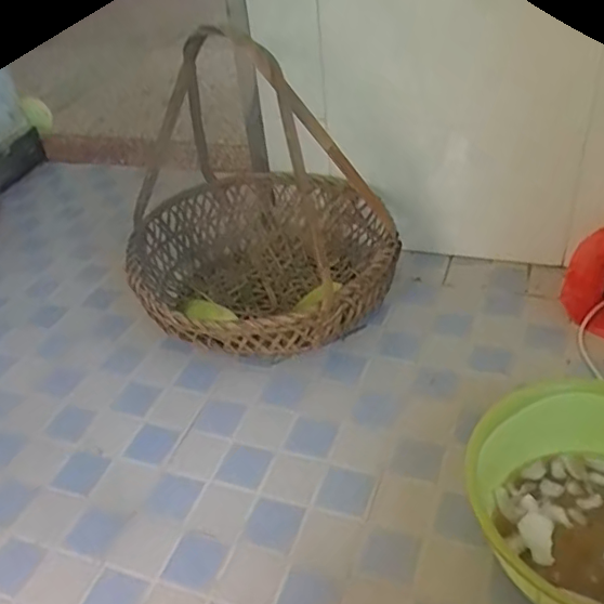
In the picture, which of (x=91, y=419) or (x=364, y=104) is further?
(x=364, y=104)

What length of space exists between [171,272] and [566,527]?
0.799 meters

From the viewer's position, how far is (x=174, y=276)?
1.203 meters

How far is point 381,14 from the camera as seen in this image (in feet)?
3.938

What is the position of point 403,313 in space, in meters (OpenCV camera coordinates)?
(0.179, 0.020, 1.119)

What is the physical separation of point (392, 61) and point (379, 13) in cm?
9.9

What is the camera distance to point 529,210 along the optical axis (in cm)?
118.4

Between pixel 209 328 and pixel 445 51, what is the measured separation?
0.799 m

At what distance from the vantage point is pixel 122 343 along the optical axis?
1.092 meters

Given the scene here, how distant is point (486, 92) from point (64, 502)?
1056mm

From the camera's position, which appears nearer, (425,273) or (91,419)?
(91,419)

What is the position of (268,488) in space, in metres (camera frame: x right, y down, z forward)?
(-0.044, 0.247, 0.837)

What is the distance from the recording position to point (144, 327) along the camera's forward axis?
1.109 meters

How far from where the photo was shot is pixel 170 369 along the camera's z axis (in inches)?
41.55

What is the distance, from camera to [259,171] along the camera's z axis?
125.3 cm

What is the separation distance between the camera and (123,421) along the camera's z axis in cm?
101.4

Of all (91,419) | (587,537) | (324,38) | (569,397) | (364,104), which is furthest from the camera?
(364,104)

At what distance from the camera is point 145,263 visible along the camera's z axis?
1148mm

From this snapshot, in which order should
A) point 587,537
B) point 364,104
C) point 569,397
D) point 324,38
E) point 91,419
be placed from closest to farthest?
point 587,537 < point 569,397 < point 91,419 < point 324,38 < point 364,104

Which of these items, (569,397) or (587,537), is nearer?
(587,537)

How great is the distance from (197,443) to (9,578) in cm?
28.3

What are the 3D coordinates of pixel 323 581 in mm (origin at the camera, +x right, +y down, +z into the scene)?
(24, 319, 723)

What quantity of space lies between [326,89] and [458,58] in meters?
0.312
